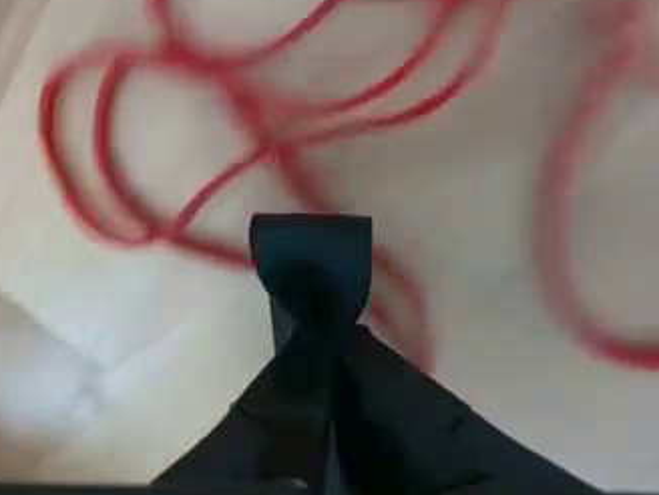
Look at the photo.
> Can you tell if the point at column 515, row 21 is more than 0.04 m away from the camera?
Yes
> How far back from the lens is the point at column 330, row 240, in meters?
0.106 m
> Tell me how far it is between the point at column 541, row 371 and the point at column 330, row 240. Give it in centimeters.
4.6 cm
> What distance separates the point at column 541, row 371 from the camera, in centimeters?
12.1 cm
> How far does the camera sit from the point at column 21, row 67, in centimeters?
11.1 cm
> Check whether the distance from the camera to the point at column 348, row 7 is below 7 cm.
No
